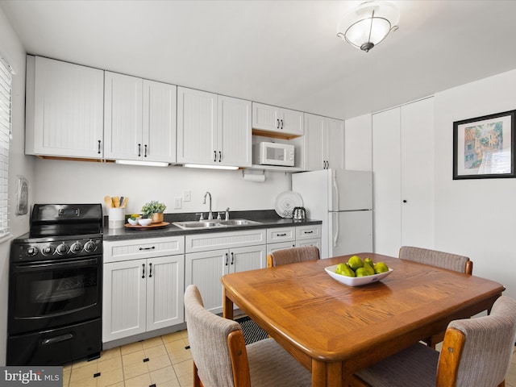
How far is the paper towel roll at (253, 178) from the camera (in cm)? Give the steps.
Opposite edges: (243, 178), (265, 178)
Actual size ≈ 29.3 cm
Size in pixels = 265 - 243 = 22 px
Focal length ≈ 260 px
Depth = focal length × actual size / size in pixels = 260 × 29.3 / 22 = 346.3 cm
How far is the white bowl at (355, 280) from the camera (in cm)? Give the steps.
Opposite edges: (324, 268), (391, 273)
Actual size ≈ 32.0 cm
Size in pixels = √((391 - 324)² + (273 - 268)²) = 67 px
Depth = focal length × actual size / size in pixels = 260 × 32.0 / 67 = 124.2 cm
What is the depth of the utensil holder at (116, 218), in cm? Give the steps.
Opposite edges: (116, 207), (116, 228)
Actual size ≈ 19.8 cm
Size in pixels = 228 - 207 = 21 px
Depth = focal length × actual size / size in pixels = 260 × 19.8 / 21 = 245.1 cm
